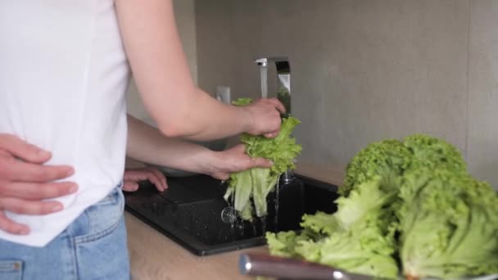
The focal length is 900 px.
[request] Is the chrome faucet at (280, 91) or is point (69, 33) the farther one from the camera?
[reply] the chrome faucet at (280, 91)
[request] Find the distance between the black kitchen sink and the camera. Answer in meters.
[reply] 2.18 metres
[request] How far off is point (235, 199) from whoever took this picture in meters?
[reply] 2.14 metres
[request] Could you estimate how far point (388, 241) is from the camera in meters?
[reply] 1.53 metres
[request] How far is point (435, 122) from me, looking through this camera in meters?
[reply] 2.11 metres
